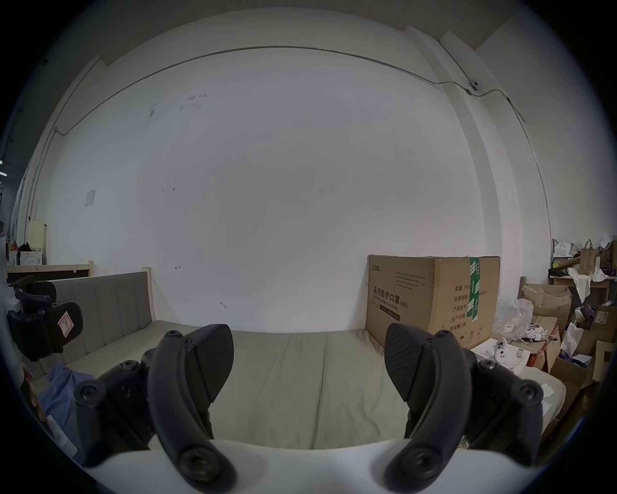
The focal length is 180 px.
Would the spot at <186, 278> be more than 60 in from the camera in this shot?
Nope.

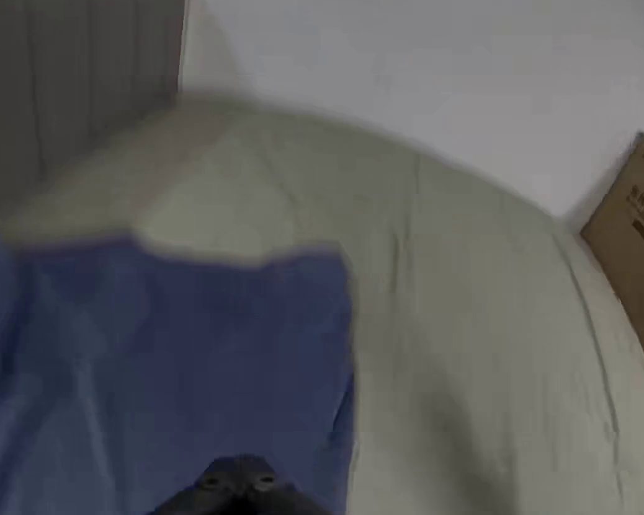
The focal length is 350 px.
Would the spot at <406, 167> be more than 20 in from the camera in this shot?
Yep.

